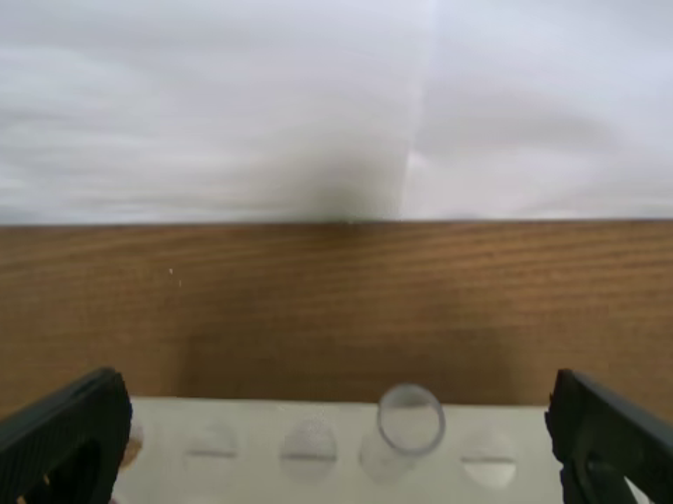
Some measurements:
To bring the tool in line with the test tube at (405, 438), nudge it right.
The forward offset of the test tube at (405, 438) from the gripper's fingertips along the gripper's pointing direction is 25 mm.
